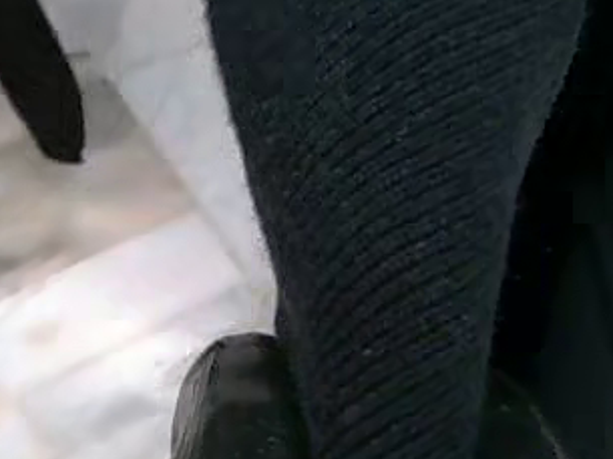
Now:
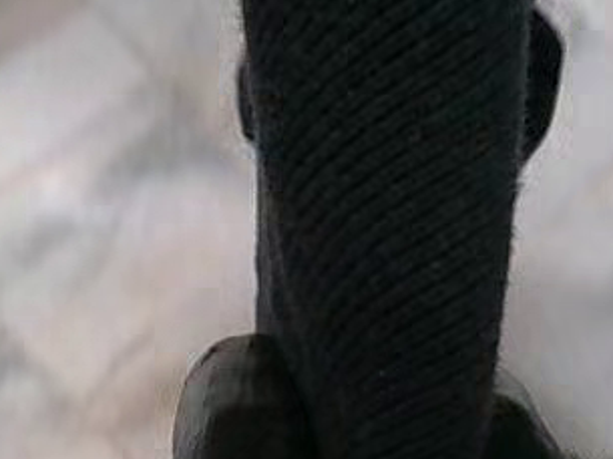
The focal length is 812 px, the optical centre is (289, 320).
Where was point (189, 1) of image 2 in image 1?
hidden
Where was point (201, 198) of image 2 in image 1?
hidden
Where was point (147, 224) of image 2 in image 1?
hidden
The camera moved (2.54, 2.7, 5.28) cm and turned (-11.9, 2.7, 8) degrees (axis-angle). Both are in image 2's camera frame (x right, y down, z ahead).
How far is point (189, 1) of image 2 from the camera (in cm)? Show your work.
Match in image 1: hidden, so can't triangulate
Estimated depth ≈ 78.8 cm
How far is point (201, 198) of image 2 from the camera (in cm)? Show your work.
Match in image 1: hidden, so can't triangulate
Estimated depth ≈ 75.9 cm
